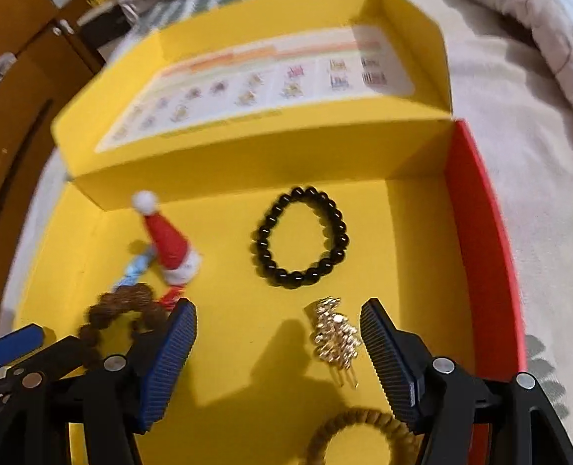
[request] Quick check: how far is the Santa-hat clip at pixel [170, 240] from the gold hair comb at pixel [334, 335]?
[reply] approximately 112 millimeters
[request] Quick check: how far is the red side wall at pixel [480, 245] from the blue charm at pixel [135, 268]?
[reply] approximately 231 millimeters
[request] Quick check: how far is the open yellow box at pixel [232, 404] from the spot at [459, 336]?
[reply] approximately 134 millimeters
[request] Quick check: how far is the spot at [302, 10] from the spot at [186, 392]?
[reply] approximately 417 millimeters
[request] Quick check: how far is the spot at [235, 455] from the spot at [325, 452]?
[reply] approximately 52 millimeters
[request] Quick check: how far is the spot at [503, 131] from the spot at [96, 111]?
[reply] approximately 389 millimeters
[request] how much deeper in the frame is the spot at [302, 10] than the gold hair comb at pixel [334, 335]
[reply] approximately 157 millimeters
